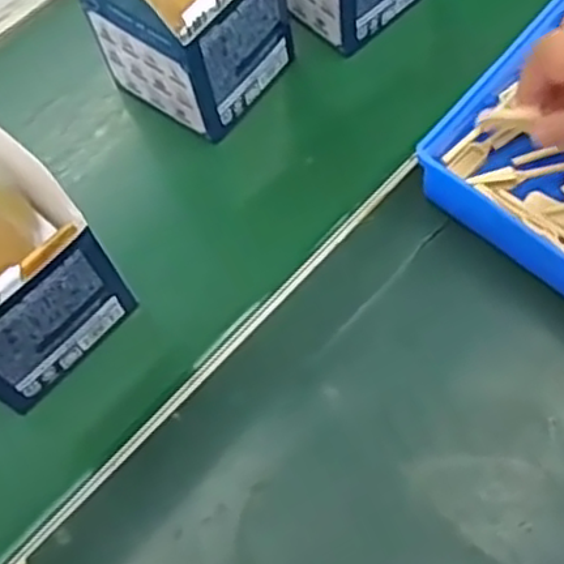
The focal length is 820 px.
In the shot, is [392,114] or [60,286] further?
[392,114]

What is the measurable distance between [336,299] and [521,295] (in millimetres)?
98

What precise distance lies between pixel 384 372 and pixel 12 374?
178 millimetres

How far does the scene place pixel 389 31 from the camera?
0.506 metres

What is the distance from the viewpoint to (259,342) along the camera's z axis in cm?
42.7

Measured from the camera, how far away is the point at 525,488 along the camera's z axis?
1.277 feet

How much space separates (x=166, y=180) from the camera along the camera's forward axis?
485 mm

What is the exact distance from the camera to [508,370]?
41.1cm

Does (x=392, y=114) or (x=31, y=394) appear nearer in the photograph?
(x=31, y=394)

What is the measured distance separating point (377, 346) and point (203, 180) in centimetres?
14.7

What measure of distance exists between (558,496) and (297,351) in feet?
0.478

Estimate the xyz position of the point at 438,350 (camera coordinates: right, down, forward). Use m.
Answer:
(0.081, 0.035, 0.417)

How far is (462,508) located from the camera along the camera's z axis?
390mm

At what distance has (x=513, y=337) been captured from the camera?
0.417 m

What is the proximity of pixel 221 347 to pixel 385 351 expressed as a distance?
0.085m

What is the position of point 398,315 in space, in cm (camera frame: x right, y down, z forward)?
(6.2, 1.7, 42.5)

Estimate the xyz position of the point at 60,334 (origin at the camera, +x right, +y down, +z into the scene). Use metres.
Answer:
(-0.105, 0.025, 0.410)

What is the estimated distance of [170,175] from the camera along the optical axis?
1.593ft

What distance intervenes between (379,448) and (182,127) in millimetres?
223

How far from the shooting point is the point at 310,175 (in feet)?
1.586
